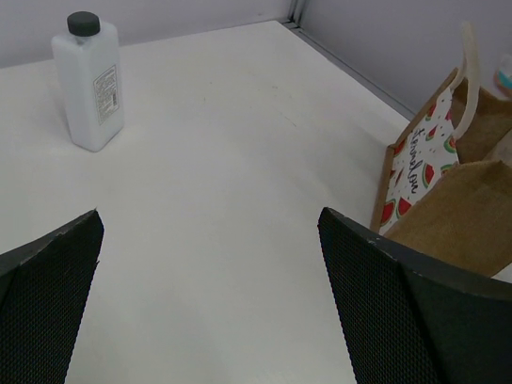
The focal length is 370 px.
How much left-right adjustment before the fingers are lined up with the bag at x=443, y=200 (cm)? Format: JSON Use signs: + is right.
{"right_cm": 24.9}
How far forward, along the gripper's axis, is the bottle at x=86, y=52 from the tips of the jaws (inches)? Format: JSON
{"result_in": 11.3}
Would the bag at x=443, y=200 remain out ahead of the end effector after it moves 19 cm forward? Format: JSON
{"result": false}
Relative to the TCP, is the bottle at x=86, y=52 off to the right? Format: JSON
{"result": false}
